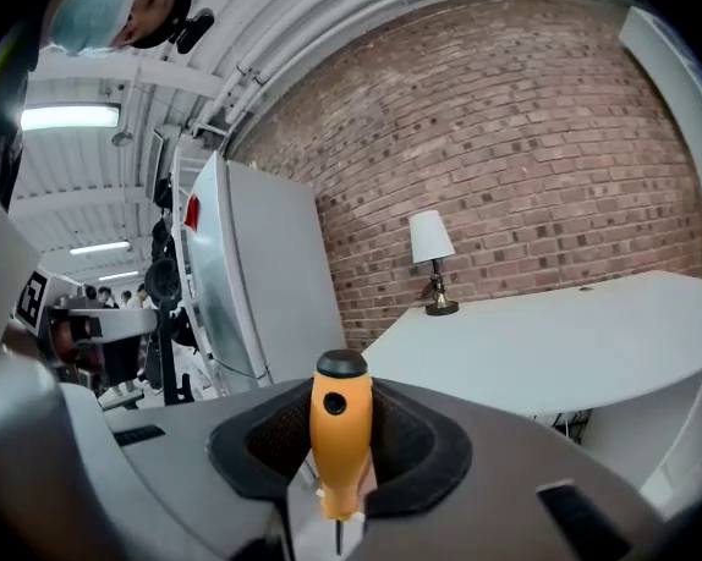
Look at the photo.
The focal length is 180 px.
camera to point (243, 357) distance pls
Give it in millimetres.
about 564 mm
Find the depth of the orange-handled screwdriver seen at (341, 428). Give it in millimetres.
about 72 mm
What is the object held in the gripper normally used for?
It is used for turning screws.
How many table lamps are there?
There is one table lamp.
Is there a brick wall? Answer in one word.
Yes
